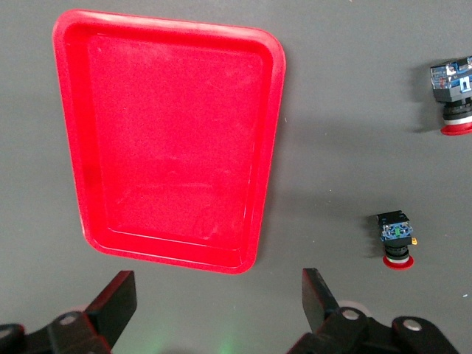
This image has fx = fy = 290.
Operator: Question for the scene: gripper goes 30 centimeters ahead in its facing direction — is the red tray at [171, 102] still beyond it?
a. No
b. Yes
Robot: a.
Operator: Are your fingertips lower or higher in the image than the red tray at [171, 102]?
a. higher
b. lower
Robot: b.
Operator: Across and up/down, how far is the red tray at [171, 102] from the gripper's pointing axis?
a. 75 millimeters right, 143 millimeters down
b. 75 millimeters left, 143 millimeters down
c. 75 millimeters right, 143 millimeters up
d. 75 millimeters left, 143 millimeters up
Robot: d.
